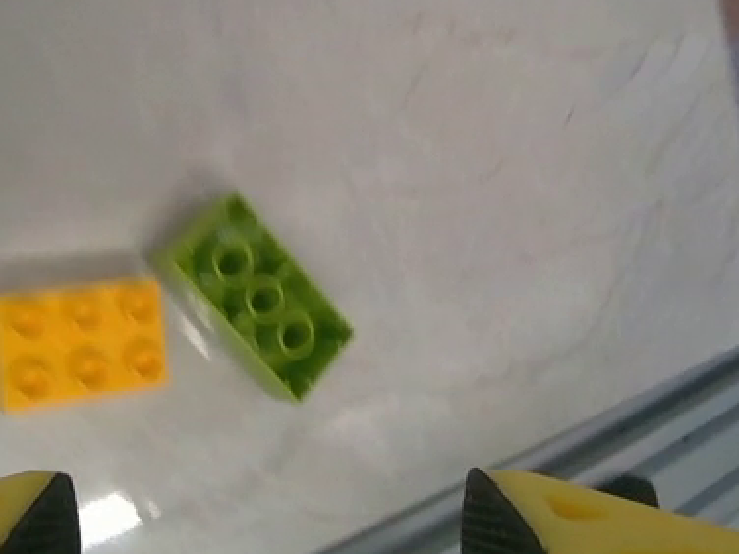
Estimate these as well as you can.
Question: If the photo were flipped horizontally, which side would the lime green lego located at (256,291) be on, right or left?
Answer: right

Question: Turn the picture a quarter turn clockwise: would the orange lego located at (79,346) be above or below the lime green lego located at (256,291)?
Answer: above

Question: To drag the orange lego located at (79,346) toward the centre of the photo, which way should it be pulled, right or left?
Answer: right

